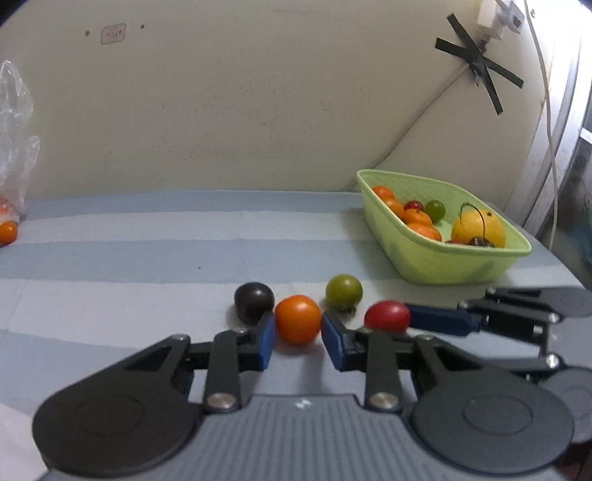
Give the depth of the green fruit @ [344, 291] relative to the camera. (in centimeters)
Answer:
Its depth is about 17.9 centimeters.
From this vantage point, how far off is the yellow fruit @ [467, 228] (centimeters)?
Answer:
That's 24.0 centimeters.
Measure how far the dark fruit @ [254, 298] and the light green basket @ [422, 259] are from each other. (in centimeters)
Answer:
It comes to 13.0 centimeters.
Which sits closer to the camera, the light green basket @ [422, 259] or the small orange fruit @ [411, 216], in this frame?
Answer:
That would be the light green basket.
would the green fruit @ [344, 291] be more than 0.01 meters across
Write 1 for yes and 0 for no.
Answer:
1
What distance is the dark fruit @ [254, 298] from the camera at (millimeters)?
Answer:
It's about 163 millimeters away.
